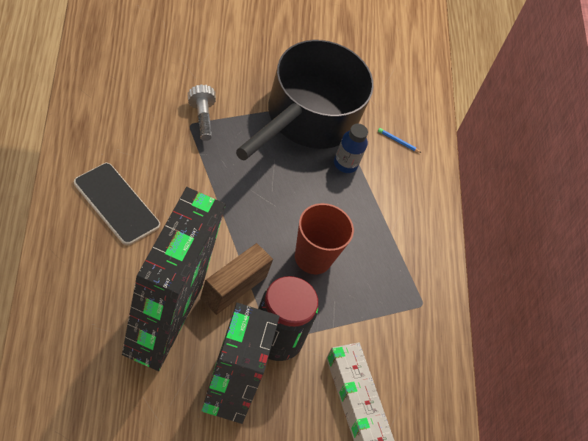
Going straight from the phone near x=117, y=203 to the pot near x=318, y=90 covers 1.5 feet.
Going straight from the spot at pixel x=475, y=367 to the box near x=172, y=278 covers 3.7 feet.
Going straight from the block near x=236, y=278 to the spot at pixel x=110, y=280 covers 0.6 feet.
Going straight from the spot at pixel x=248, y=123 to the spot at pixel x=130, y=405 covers 1.9 feet.
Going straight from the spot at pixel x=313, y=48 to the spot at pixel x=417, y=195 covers 1.0 feet.
